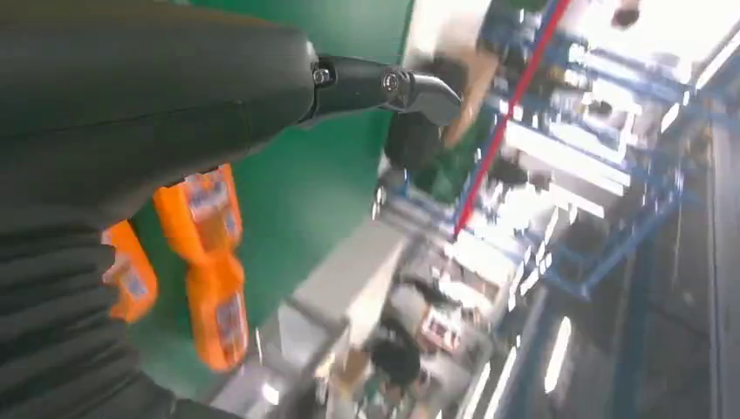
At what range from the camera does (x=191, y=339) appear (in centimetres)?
63.4

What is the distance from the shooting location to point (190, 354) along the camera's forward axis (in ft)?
2.159
